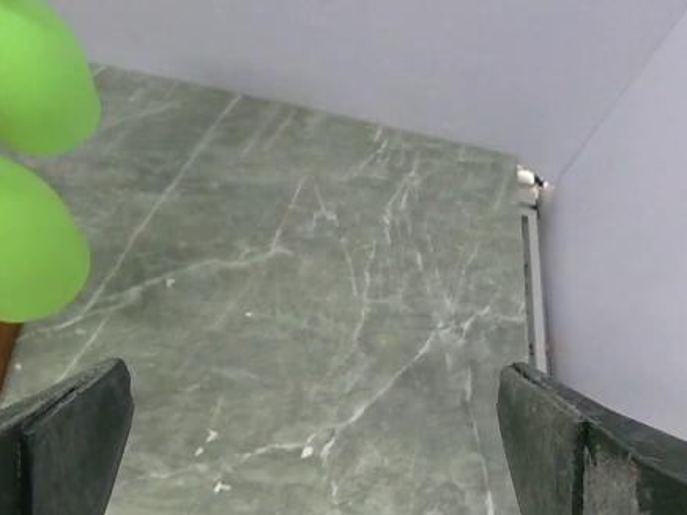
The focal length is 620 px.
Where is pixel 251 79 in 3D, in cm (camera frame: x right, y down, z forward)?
(-10.1, -19.3, 68.7)

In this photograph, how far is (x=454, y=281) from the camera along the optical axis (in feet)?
2.021

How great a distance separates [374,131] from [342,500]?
407 mm

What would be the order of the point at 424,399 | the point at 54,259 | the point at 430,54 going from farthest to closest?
1. the point at 430,54
2. the point at 424,399
3. the point at 54,259

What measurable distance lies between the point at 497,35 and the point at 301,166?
230 millimetres

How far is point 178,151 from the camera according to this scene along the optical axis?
63.9 centimetres

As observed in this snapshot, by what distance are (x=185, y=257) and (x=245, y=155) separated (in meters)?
0.141

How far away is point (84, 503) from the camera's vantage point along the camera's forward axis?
0.390 ft

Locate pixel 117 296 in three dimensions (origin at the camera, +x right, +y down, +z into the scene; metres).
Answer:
(-0.198, 0.034, 0.537)

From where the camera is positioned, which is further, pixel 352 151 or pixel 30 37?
pixel 352 151

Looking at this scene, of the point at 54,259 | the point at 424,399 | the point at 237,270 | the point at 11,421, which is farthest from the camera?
the point at 237,270

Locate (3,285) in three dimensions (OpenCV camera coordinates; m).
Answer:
(-0.203, 0.017, 0.366)

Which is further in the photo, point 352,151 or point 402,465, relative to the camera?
point 352,151

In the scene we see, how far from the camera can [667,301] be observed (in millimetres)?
480

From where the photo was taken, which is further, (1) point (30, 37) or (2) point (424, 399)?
(2) point (424, 399)

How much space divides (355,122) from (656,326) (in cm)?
38.5

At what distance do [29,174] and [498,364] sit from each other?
41.8cm

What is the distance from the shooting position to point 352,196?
0.651 metres

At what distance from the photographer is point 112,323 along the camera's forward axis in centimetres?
52.3

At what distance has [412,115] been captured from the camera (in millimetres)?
703

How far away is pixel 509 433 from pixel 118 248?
0.494m

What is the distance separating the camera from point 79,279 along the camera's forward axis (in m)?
0.408

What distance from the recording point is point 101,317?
20.62 inches
